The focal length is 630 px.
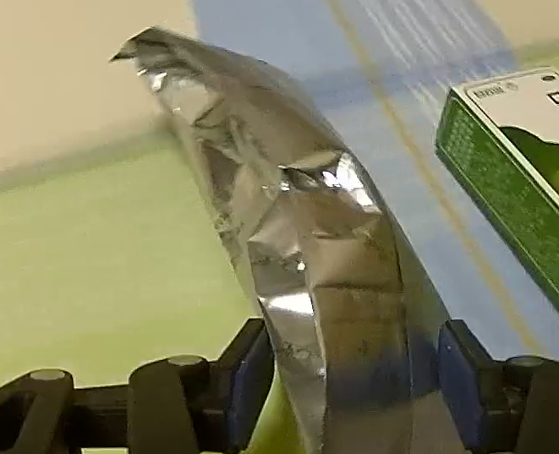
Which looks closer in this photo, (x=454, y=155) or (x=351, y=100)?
(x=454, y=155)

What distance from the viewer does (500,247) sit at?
0.742ft

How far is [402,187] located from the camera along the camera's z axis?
9.59 inches

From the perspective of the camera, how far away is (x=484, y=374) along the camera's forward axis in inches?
4.14

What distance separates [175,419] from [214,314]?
130 millimetres

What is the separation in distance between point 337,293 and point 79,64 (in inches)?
7.85

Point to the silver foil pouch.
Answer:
[287,219]

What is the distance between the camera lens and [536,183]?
196mm

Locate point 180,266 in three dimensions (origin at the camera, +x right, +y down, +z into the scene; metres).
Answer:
(-0.036, 0.014, 0.226)

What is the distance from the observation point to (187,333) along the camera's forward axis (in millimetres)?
212

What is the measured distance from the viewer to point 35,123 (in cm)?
26.6

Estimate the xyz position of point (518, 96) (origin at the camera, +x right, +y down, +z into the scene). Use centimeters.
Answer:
(8.9, -4.8, 22.0)

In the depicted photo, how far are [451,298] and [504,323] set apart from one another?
21 mm

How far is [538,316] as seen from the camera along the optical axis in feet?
0.687

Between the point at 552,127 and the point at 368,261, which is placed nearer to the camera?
the point at 368,261

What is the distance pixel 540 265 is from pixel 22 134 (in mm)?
218

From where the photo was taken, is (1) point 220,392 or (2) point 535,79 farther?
(2) point 535,79

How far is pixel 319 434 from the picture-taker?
139 mm
